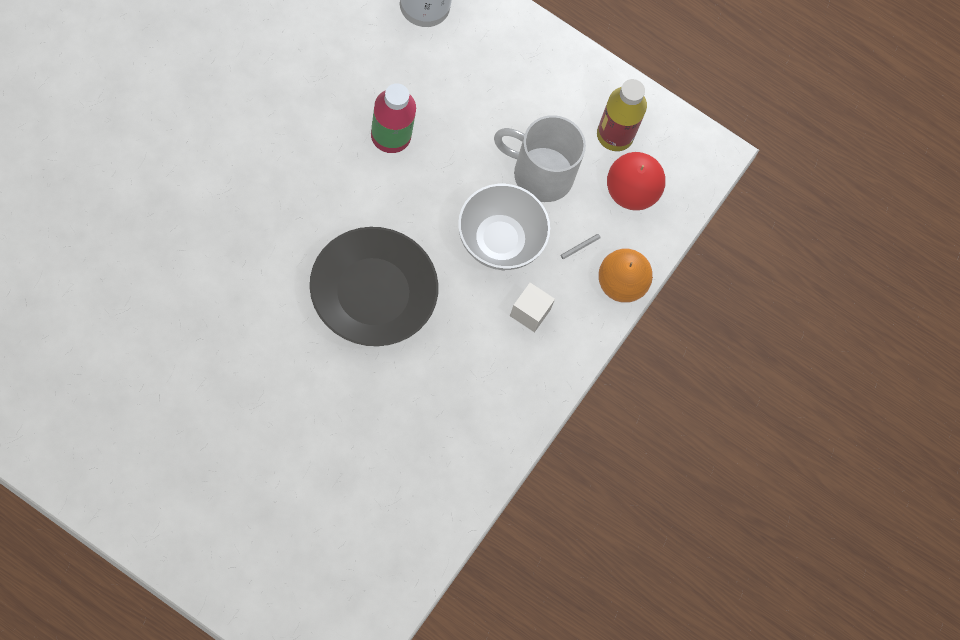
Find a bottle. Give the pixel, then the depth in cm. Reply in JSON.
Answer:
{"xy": [393, 119], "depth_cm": 231.6}

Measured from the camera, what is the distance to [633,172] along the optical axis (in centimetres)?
234.7

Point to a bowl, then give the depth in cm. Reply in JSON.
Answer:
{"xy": [504, 226], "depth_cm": 237.1}

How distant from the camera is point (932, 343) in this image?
3.434 m

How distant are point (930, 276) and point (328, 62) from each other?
1.504 meters

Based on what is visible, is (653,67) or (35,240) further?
(653,67)

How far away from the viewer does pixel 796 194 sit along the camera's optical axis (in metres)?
3.513

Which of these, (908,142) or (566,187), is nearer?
(566,187)

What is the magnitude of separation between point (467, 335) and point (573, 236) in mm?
197

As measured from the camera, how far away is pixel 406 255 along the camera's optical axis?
2.331m

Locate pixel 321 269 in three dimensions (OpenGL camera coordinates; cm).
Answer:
(-19.7, 6.3, -230.6)

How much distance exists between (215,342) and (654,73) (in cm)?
154.0

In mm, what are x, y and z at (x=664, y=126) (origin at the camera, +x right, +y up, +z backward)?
(244, 256, -2453)

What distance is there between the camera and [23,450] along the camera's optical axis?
2200 mm

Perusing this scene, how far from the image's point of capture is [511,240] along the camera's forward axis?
236.5cm

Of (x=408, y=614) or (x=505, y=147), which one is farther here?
(x=505, y=147)

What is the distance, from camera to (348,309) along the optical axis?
7.565 ft

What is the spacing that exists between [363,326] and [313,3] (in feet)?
1.522

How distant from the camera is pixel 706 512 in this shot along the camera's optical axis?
3267 mm
